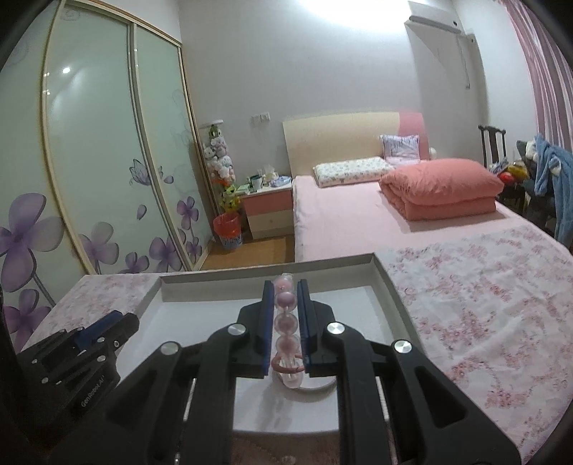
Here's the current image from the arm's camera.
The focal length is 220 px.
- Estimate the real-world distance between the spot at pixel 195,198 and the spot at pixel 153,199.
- 0.61 m
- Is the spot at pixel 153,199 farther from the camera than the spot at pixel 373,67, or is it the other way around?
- the spot at pixel 373,67
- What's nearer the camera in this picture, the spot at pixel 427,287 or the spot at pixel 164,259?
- the spot at pixel 427,287
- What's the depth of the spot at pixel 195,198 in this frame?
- 1.93 m
